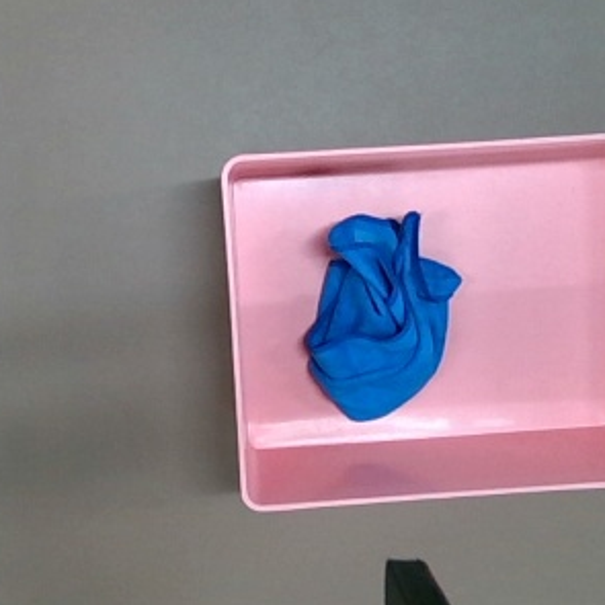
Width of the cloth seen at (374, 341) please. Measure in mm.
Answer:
97
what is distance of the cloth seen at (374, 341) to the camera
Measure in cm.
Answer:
59.0
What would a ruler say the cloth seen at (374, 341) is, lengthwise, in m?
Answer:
0.159
